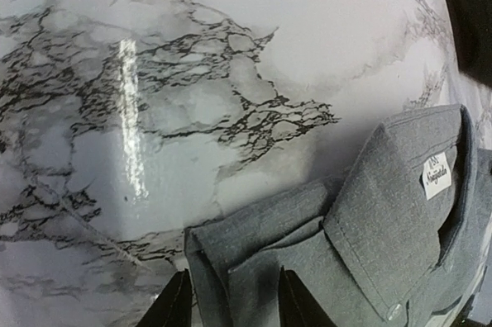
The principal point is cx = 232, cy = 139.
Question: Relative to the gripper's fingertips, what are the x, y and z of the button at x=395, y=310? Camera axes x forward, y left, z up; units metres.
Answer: [0.035, -0.098, -0.051]

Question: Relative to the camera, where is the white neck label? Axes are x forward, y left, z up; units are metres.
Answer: [0.138, -0.124, -0.022]

